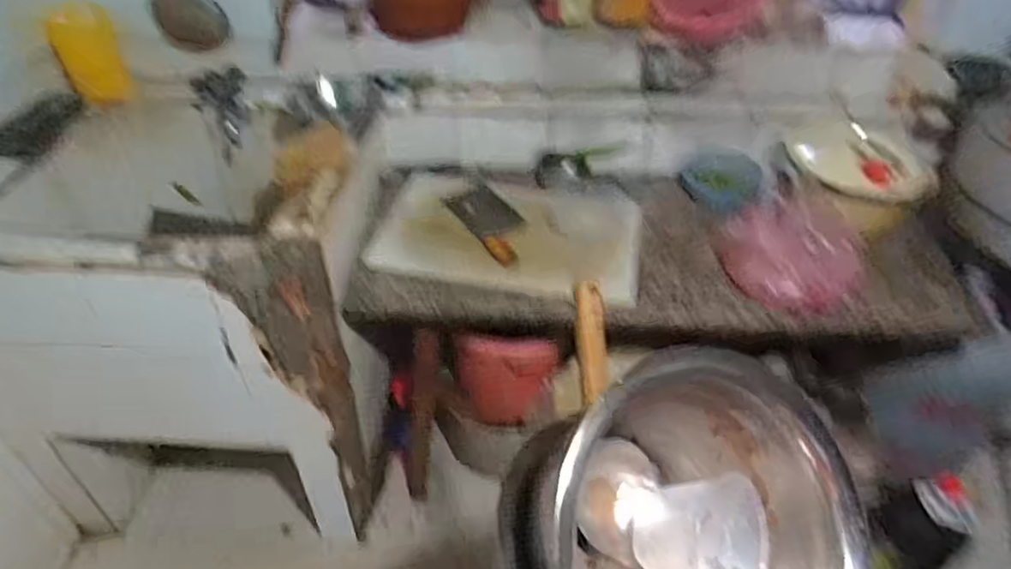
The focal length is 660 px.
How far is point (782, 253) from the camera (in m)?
1.025
